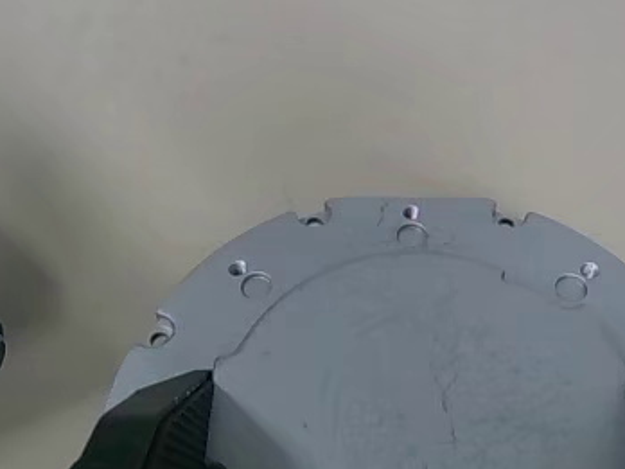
**Question:** Please determine how far apart the lid at (419, 403) and pixel (176, 358) are. (Unit: m) Format: JSON
**Answer:** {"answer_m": 0.035}

**Question:** Distance of the lid at (419, 403) from the lens in m? Format: JSON
**Answer:** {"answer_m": 0.090}

**Question:** Which sits closer to the camera, pixel (184, 442) or pixel (611, 266), in this frame? Format: JSON
**Answer:** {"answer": "pixel (184, 442)"}

